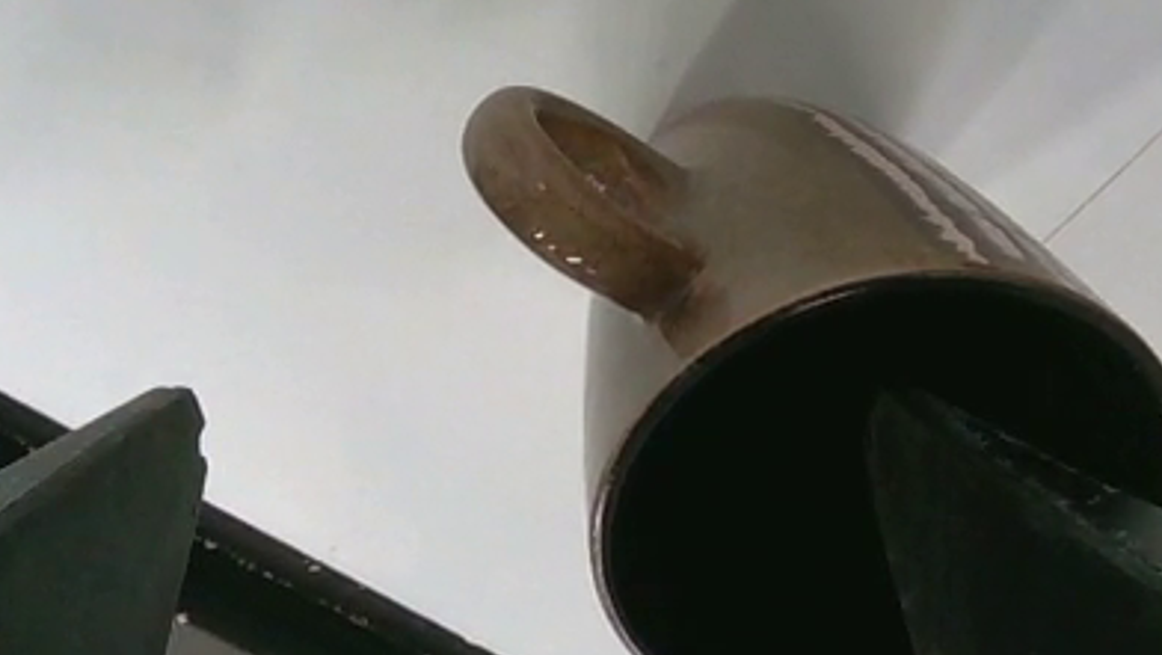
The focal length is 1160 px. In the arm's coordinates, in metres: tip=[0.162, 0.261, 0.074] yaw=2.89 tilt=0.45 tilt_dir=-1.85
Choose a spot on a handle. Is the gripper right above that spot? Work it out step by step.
Handle: pixel (579, 188)
Spot straight below the gripper: (534, 232)
Gap right in the image ≈ 0.006 m
Gap up in the image ≈ 0.038 m
Image right, in the arm's axes = (cos(yaw), sin(yaw)) = (cos(2.89), sin(2.89)) = (-0.969, 0.249)
Image up, in the arm's axes = (-sin(yaw), cos(yaw)) = (-0.249, -0.969)
Move = gap right * image right + gap up * image up = 0.006 * (-0.969, 0.249) + 0.038 * (-0.249, -0.969) = (-0.015, -0.035) m
Goal = tip + move = (0.162, 0.261) + (-0.015, -0.035) = (0.147, 0.226) m
Distance to move = sqrt((-0.015)^2 + (-0.035)^2) = 0.038 m
Lined up (within 0.02 m)? 0.038 >= 0.02, so no
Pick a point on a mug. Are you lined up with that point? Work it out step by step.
Mug: pixel (789, 268)
Spot straight below the gripper: (534, 232)
Gap right in the image ≈ 0.026 m
Gap up in the image ≈ 0.030 m, after correcting for the viewing angle (in raw pixels, the point is below the landing spot)
Image right, in the arm's axes = (cos(yaw), sin(yaw)) = (cos(2.89), sin(2.89)) = (-0.969, 0.249)
Image up, in the arm's axes = (-sin(yaw), cos(yaw)) = (-0.249, -0.969)
Move = gap right * image right + gap up * image up = 0.026 * (-0.969, 0.249) + 0.030 * (-0.249, -0.969) = (-0.033, -0.023) m
Goal = tip + move = (0.162, 0.261) + (-0.033, -0.023) = (0.129, 0.238) m
Distance to move = sqrt((-0.033)^2 + (-0.023)^2) = 0.040 m
Lined up (within 0.02 m)? 0.040 >= 0.02, so no
